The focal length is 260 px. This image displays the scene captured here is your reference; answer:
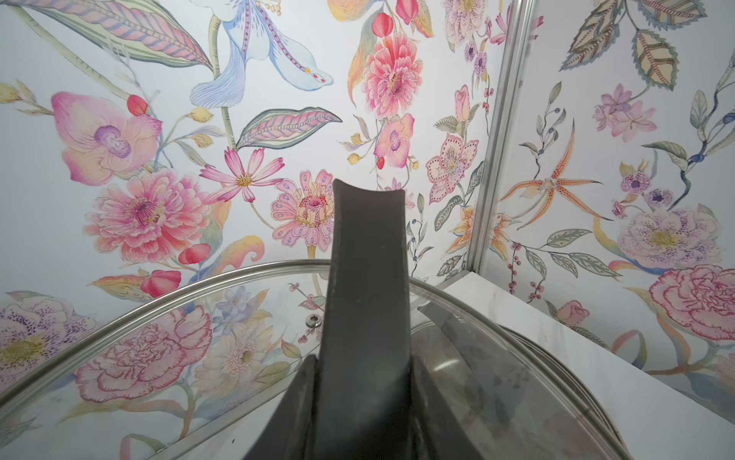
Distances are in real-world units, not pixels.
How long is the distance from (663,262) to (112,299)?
0.872 meters

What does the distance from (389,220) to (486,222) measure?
2.289 feet

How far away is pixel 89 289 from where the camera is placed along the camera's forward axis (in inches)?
11.98

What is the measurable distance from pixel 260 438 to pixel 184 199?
1.138 ft

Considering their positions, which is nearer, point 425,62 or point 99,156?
point 99,156

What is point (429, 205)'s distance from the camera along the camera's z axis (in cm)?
61.8

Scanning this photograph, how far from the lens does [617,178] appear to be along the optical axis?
492 millimetres

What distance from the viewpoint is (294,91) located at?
364 millimetres

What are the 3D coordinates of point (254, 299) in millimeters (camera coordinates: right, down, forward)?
(-186, 119, 436)

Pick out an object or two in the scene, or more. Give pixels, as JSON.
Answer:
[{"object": "glass pot lid", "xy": [167, 338]}]

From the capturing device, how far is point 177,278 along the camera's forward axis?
1.170ft

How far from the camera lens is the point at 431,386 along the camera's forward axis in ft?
0.252

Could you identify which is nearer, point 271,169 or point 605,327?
point 271,169

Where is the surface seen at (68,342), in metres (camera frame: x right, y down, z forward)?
(-0.353, 0.133, 0.307)

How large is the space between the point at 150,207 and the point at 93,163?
0.064m

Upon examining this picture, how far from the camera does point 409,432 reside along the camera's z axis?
0.075 metres

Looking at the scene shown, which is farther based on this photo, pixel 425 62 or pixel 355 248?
pixel 425 62

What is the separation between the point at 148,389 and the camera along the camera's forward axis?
0.377m
